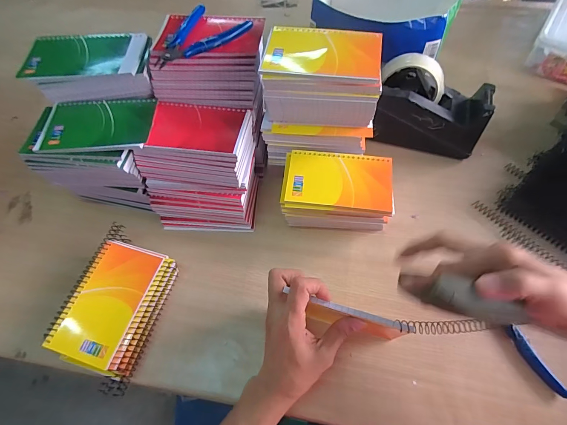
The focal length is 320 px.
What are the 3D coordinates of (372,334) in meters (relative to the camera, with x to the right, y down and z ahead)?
(0.105, 0.143, 0.372)

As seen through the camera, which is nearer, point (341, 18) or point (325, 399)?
point (325, 399)

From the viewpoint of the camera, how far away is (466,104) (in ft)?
1.560

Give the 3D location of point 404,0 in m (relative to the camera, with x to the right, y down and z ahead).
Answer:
(0.222, -0.390, 0.588)

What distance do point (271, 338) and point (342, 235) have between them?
18.0 centimetres

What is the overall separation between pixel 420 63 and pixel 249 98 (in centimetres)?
24.2

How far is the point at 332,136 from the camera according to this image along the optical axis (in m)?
0.419

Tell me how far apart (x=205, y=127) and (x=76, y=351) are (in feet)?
0.947

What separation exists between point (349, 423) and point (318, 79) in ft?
1.210

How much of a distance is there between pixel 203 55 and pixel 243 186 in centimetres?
16.3

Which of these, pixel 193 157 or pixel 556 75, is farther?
pixel 556 75

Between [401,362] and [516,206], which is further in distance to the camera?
[516,206]

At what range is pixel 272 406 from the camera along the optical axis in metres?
0.296

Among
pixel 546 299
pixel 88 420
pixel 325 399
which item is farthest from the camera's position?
pixel 88 420

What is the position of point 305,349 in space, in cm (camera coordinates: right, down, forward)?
(2.0, 13.0, 29.8)

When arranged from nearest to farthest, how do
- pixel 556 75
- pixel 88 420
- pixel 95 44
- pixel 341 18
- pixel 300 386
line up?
pixel 300 386, pixel 95 44, pixel 341 18, pixel 556 75, pixel 88 420

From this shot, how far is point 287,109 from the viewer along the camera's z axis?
39.4cm

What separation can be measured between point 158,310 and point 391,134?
0.414 m

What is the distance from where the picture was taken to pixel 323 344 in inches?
12.11

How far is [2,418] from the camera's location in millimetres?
1266

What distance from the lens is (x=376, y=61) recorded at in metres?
0.360

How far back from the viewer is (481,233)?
43.0 cm

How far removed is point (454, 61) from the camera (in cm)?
62.5
